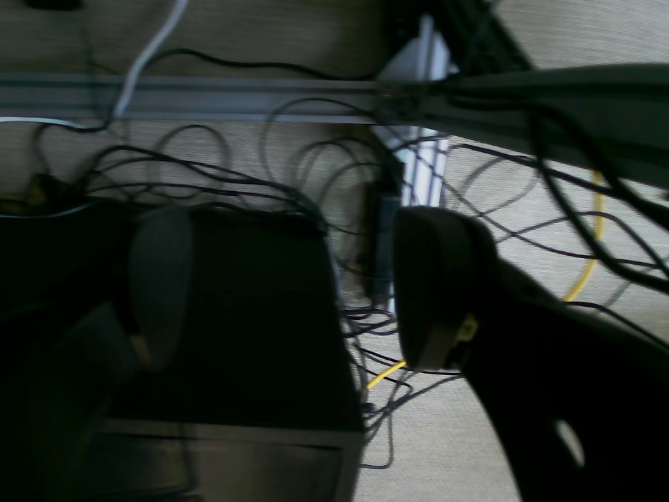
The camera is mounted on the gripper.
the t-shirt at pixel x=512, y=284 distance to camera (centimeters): No t-shirt visible
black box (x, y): x=258, y=314
